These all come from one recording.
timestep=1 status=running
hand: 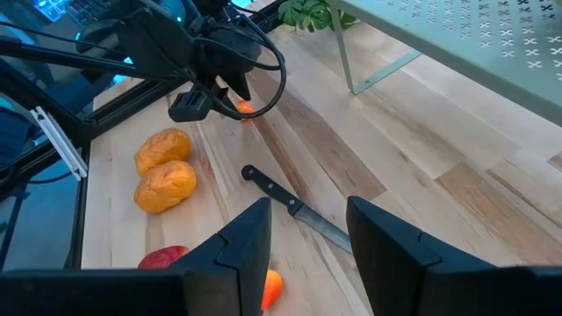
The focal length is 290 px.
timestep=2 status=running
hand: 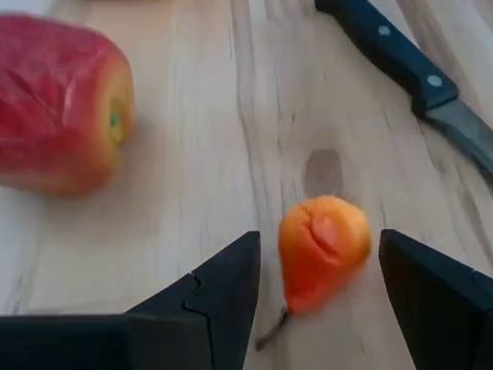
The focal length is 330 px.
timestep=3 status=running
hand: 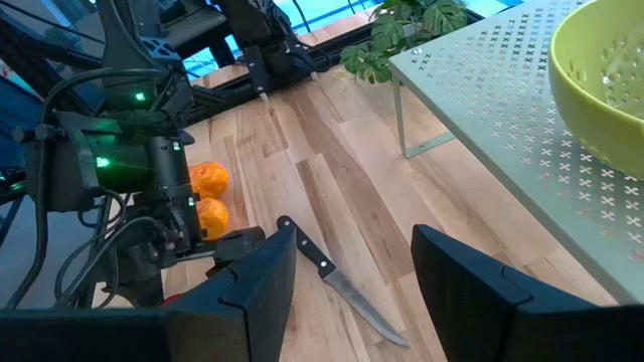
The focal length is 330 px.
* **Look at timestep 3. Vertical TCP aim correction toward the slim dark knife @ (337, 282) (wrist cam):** Down.
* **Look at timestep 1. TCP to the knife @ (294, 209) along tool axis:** 190 millimetres.
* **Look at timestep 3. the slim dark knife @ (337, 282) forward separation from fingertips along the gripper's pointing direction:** 199 millimetres.
